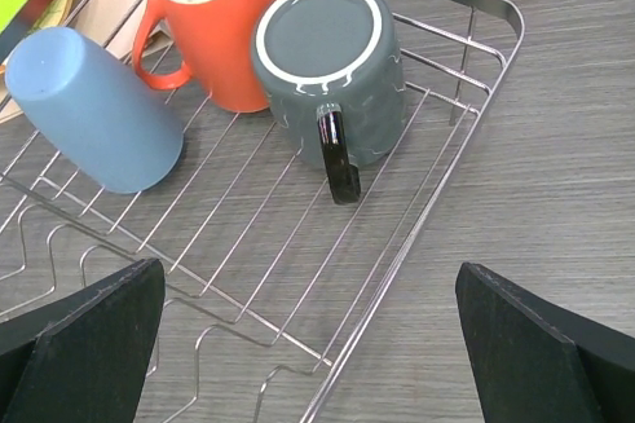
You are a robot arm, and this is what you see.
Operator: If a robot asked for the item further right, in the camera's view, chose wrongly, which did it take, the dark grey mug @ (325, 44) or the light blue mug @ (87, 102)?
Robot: The light blue mug
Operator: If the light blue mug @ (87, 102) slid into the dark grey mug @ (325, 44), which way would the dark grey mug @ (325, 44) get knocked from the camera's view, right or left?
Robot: Right
